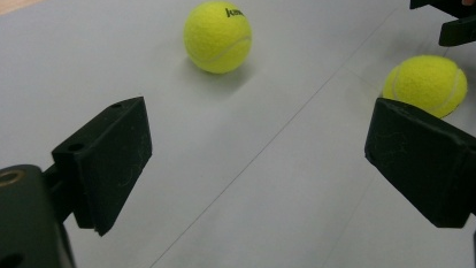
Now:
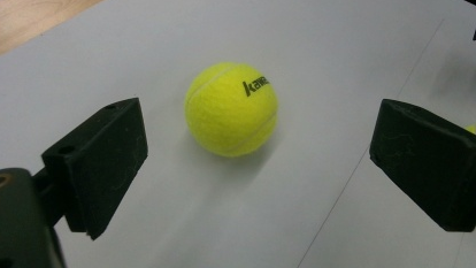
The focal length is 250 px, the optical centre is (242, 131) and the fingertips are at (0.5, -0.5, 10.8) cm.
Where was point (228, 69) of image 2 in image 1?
[216, 1]
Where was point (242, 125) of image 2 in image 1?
[223, 36]
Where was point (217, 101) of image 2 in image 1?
[207, 18]
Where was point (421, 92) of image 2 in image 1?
[372, 55]
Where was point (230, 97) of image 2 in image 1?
[216, 16]
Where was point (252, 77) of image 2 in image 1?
[232, 7]
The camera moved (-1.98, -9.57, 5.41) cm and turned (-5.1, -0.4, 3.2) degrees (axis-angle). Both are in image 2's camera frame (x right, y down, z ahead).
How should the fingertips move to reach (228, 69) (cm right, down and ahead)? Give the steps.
Same point in image 1: (216, 1)
Lens distortion: small
Corrected for the turn = (216, 1) rotated by (5.1, 0.4, -3.2) degrees = (208, -27)
Disparity in y = -27 − 69 = -96 px
Pixels from centre = -27 − 131 = -158 px
Depth = (focal length × move down − pixels from centre × move ahead) / disparity = (250 × (-9.57) − (-158) × 5.41) / (-96) = (-2392.5 − (-854.78)) / (-96) = -1537.72 / (-96) = 16.0 cm
Right of the camera = (x − centre x) × depth / focal length = (228 − 242) × 16.0 / 250 = -0.9 cm
Down from the camera = (y − centre y) × depth / focal length = (69 − 131) × 16.0 / 250 = -4.0 cm
Offset = (right, down, depth) − fingertips = (-0.9, -4.0, 16.0) − (0.5, -0.5, 10.8) = (-1.4, -3.5, 5.2) cm
Would the fingertips close on that exact spot? no
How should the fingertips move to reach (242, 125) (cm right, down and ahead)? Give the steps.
Same point in image 1: (223, 36)
Lens distortion: small
Corrected for the turn = (223, 36) rotated by (5.1, 0.4, -3.2) degrees = (218, 11)
Disparity in y = 11 − 125 = -114 px
Pixels from centre = 11 − 131 = -120 px
Depth = (focal length × move down − pixels from centre × move ahead) / disparity = (250 × (-9.57) − (-120) × 5.41) / (-114) = (-2392.5 − (-649.2)) / (-114) = -1743.3 / (-114) = 15.3 cm
Right of the camera = (x − centre x) × depth / focal length = (242 − 242) × 15.3 / 250 = 0.0 cm
Down from the camera = (y − centre y) × depth / focal length = (125 − 131) × 15.3 / 250 = -0.4 cm
Offset = (right, down, depth) − fingertips = (0.0, -0.4, 15.3) − (0.5, -0.5, 10.8) = (-0.5, 0.1, 4.5) cm
Would the fingertips close on that exact spot? no
